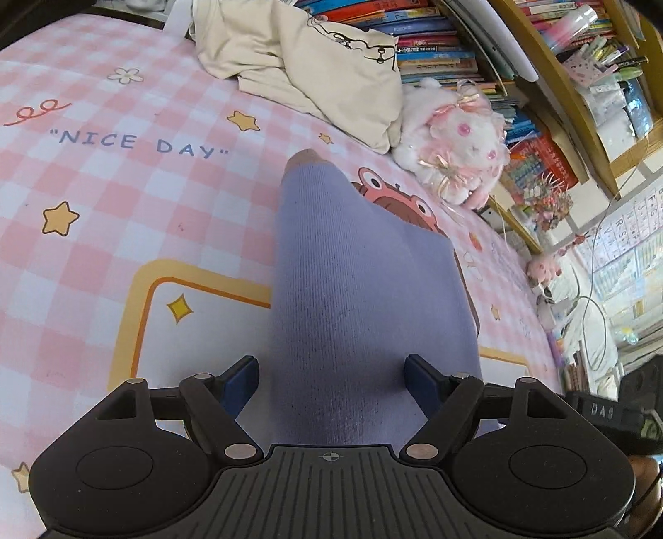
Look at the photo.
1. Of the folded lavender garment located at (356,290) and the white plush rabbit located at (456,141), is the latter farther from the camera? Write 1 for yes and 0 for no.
1
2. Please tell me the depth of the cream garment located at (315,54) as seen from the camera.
Approx. 0.317 m.
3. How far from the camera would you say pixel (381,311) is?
Approx. 0.157 m.
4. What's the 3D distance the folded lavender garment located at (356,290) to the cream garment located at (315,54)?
Approx. 0.344 m.
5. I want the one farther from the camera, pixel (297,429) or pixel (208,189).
Pixel (208,189).
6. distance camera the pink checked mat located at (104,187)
Approx. 0.151 m.
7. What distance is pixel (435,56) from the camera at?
Approx. 0.384 m.
